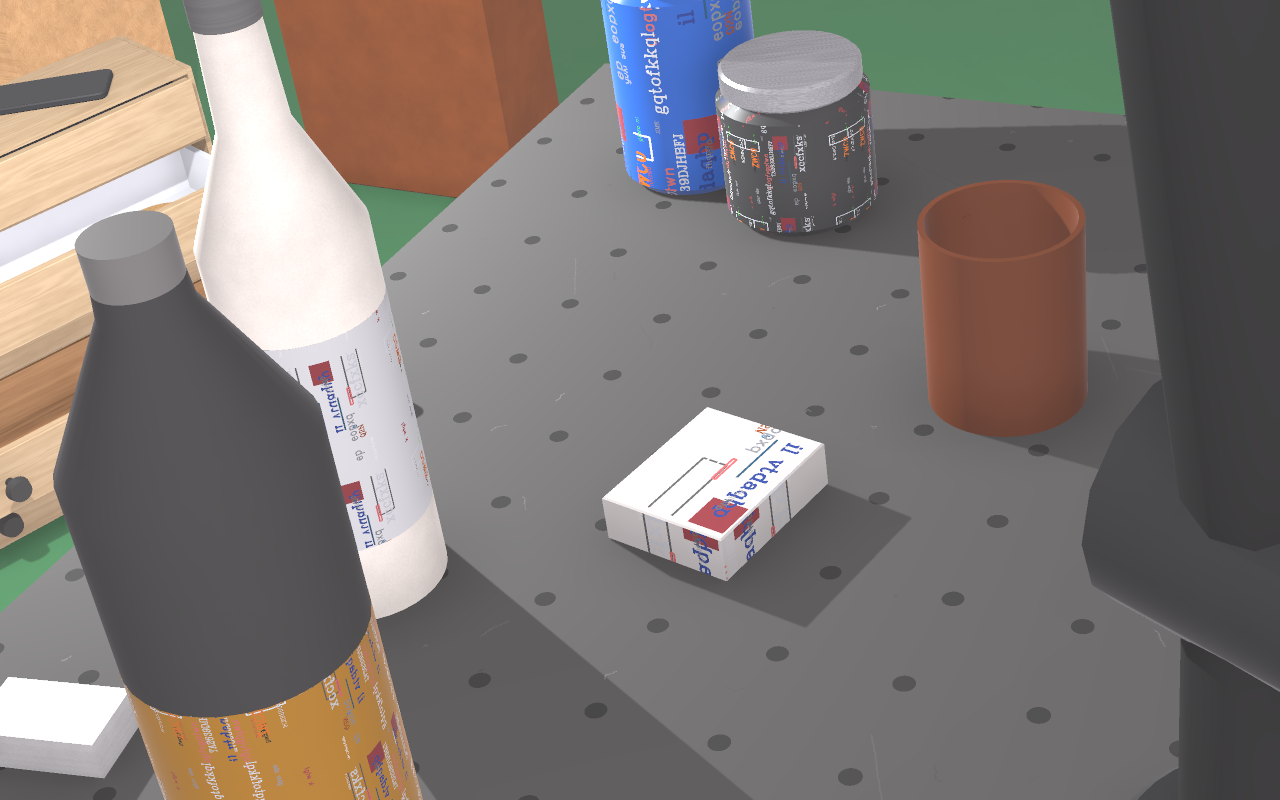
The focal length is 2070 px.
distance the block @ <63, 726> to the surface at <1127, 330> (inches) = 22.1
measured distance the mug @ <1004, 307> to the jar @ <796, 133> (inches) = 9.1
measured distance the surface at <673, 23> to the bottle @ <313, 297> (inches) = 15.8
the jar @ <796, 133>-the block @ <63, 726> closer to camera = block
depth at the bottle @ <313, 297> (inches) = 34.1
